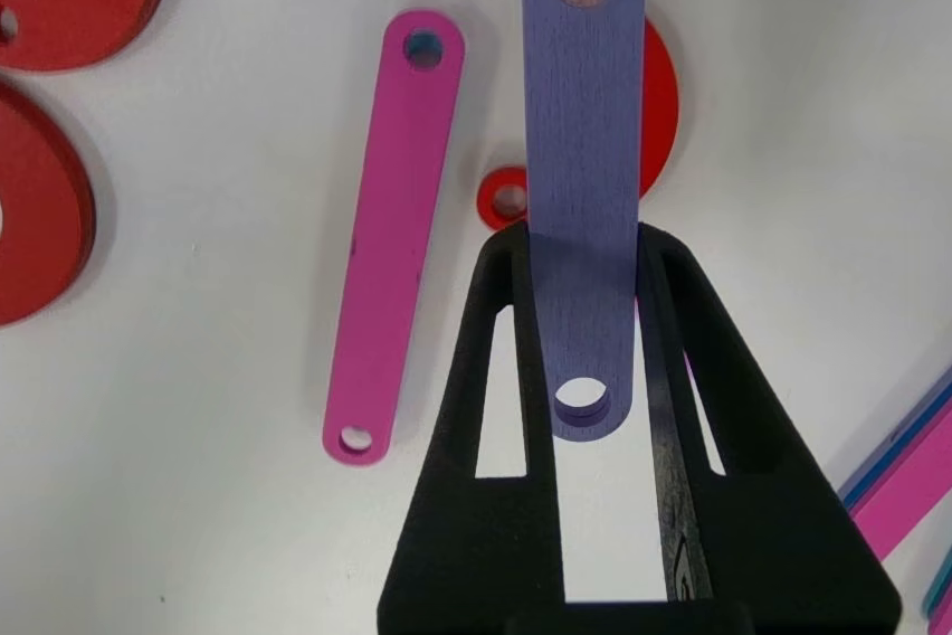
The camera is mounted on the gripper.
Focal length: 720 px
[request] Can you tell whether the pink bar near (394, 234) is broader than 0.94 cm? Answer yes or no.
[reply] Yes
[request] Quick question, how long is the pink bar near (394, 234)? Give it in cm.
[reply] Around 13.0 cm
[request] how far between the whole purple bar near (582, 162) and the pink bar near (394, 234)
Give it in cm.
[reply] Around 8.3 cm
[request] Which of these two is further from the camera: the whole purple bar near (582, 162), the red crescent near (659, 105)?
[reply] The red crescent
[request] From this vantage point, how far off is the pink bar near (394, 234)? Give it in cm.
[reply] Around 19.0 cm
